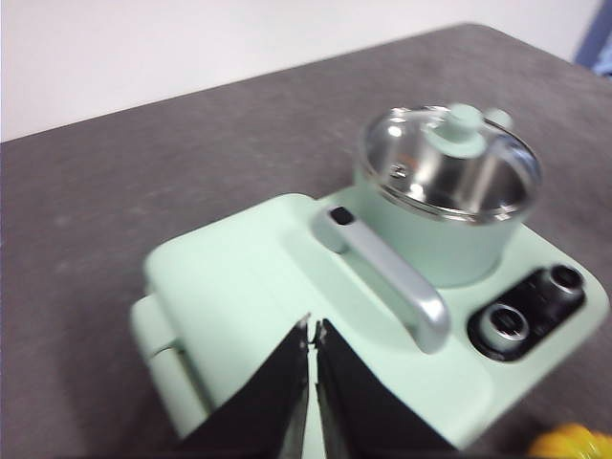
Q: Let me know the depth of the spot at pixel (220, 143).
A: 62.4 cm
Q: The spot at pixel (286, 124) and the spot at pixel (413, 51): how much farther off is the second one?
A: 22.5 cm
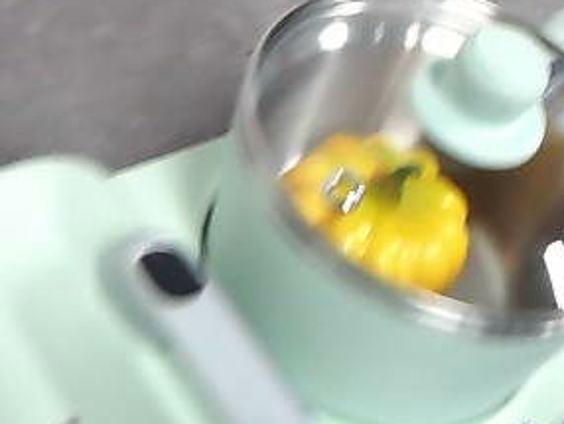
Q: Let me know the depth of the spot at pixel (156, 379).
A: 29.8 cm
